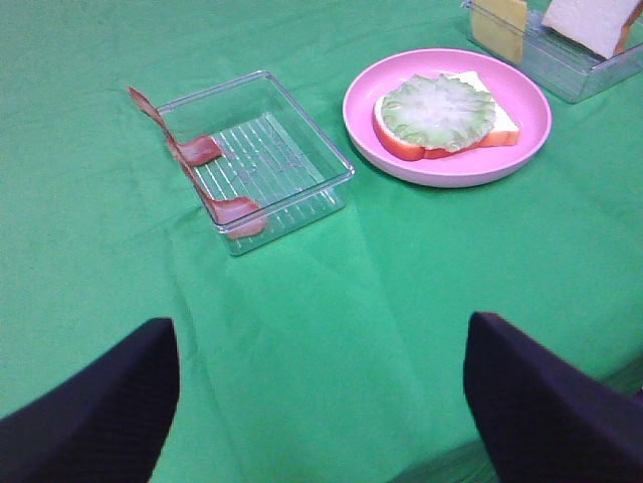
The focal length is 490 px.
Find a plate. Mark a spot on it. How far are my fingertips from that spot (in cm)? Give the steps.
Where the fingertips would meet: pixel (319, 349), depth: about 12.1 cm
Plate: pixel (483, 165), depth: about 49.7 cm
Ahead = object depth - fingertip depth = 49.7 - 12.1 = 37.6 cm
Right of the fingertips: about 16.4 cm
Down from the fingertips: about -8.6 cm
Total distance = sqrt(ahead^2 + right^2 + down^2) = sqrt(37.6^2 + 16.4^2 + (-8.6)^2) = 41.9 cm
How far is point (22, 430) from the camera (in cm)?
7.2
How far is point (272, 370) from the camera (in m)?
0.375
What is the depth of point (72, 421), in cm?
7.5
